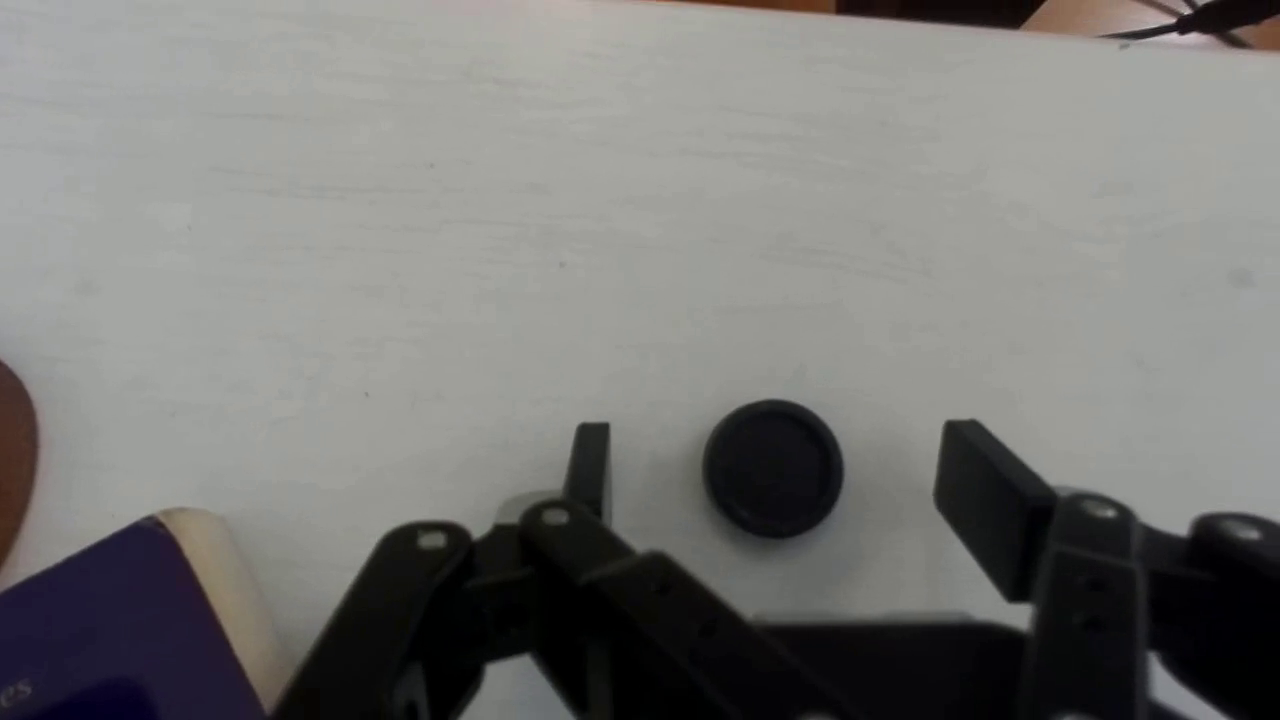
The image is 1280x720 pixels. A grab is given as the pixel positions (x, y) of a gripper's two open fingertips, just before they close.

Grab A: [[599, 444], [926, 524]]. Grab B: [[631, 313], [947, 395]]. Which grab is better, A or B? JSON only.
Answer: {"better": "A", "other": "misses"}

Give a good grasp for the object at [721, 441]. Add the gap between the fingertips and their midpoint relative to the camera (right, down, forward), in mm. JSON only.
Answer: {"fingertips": [[760, 358], [776, 588]], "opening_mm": 53, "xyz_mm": [29, 25, 170]}

